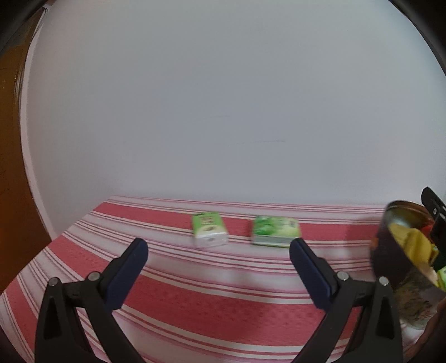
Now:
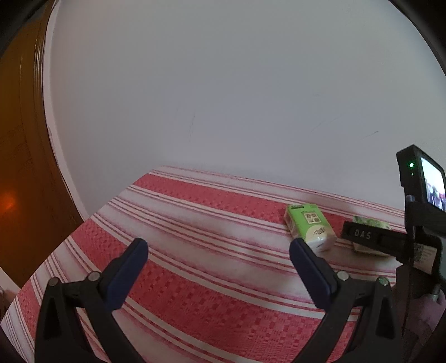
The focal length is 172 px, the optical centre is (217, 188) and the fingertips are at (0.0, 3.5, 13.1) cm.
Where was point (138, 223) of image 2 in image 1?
[110, 241]
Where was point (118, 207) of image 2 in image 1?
[86, 228]
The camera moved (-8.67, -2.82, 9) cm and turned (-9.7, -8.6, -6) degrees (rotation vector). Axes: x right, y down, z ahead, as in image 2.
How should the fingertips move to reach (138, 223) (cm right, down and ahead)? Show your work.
In image 1: (110, 241)
Lens distortion: too large to triangulate
Depth by eye ≈ 24.7 cm
Right of the camera ≈ -12.5 cm
Down from the camera ≈ 5.6 cm
Offset = (right, down, depth) − fingertips = (-12.5, 5.6, 24.7) − (0.0, 3.5, 13.1) = (-12.5, 2.1, 11.6) cm
Between the fingers? no
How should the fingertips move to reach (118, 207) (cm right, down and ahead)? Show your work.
In image 1: (86, 228)
Lens distortion: too large to triangulate
Depth by eye ≈ 28.2 cm
Right of the camera ≈ -18.4 cm
Down from the camera ≈ 3.6 cm
Offset = (right, down, depth) − fingertips = (-18.4, 3.6, 28.2) − (0.0, 3.5, 13.1) = (-18.4, 0.1, 15.1) cm
Between the fingers? no
